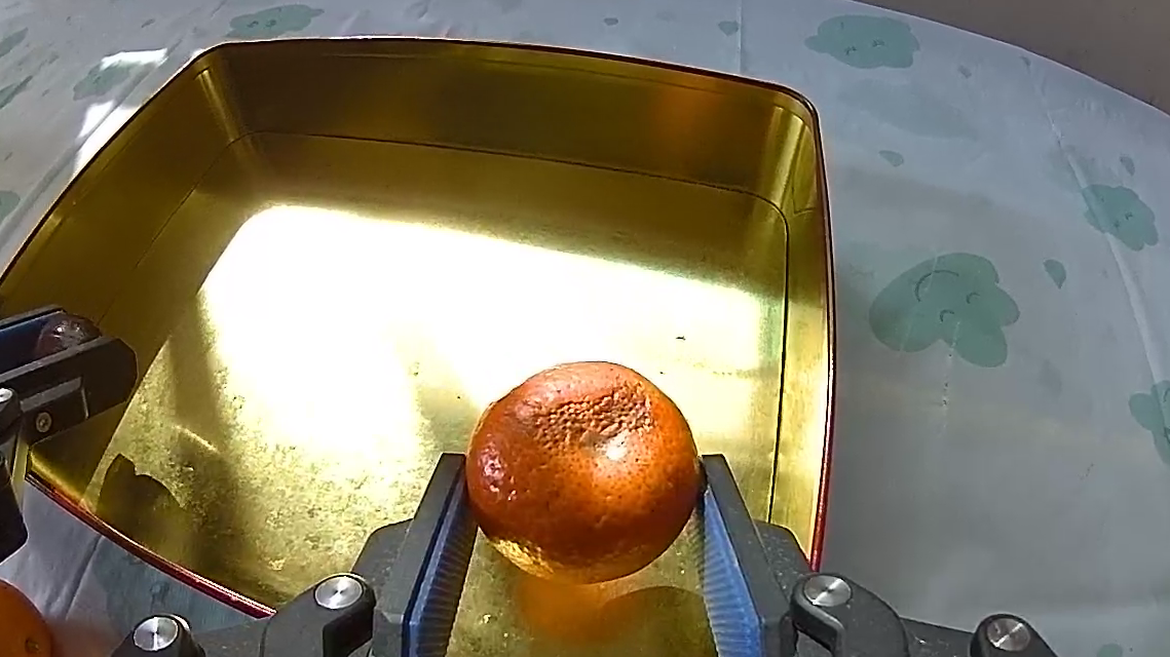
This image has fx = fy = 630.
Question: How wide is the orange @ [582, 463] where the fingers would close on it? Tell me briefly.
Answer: 39 mm or so.

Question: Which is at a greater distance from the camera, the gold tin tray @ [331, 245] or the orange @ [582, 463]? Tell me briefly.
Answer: The gold tin tray is the farther one.

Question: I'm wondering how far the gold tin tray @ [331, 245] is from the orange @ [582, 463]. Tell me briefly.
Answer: About 148 mm.

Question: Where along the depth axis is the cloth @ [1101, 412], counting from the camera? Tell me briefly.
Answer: Estimated at 164 mm.

